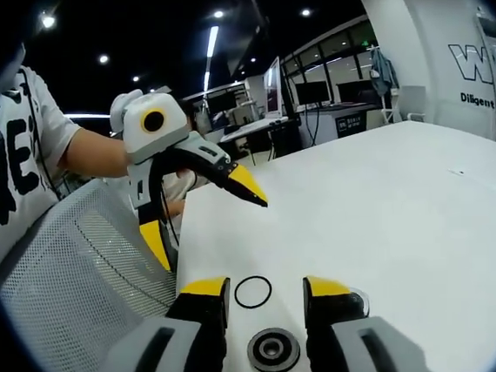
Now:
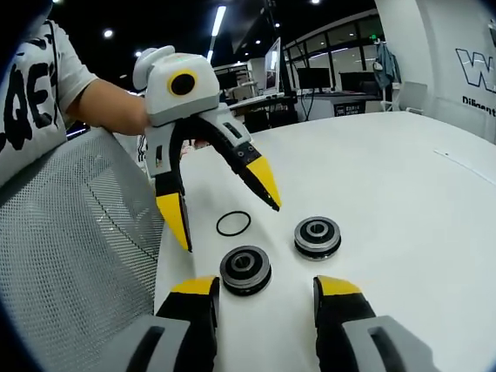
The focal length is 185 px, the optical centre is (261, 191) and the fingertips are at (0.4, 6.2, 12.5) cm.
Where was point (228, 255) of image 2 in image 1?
[255, 339]
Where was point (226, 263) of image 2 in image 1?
[254, 346]
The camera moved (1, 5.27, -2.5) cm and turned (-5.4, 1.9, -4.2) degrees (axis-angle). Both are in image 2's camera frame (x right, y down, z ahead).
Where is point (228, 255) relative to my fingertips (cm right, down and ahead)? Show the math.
In image 1: (255, 339)
Lens distortion: too large to triangulate
Depth by eye ≈ 15.2 cm
Right of the camera ≈ -2.8 cm
Down from the camera ≈ 5.6 cm
Offset = (right, down, depth) - fingertips = (-2.8, 5.6, 15.2) - (0.4, 6.2, 12.5) = (-3.2, -0.6, 2.7) cm
Is that point where the fingertips would close? no
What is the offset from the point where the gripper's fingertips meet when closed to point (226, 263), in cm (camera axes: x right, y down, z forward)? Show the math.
In image 1: (254, 346)
Lens distortion: too large to triangulate
Depth by eye ≈ 14.3 cm
Right of the camera ≈ -2.8 cm
Down from the camera ≈ 5.9 cm
Offset = (right, down, depth) - fingertips = (-2.8, 5.9, 14.3) - (0.4, 6.2, 12.5) = (-3.2, -0.3, 1.8) cm
Is that point where the fingertips would close? no
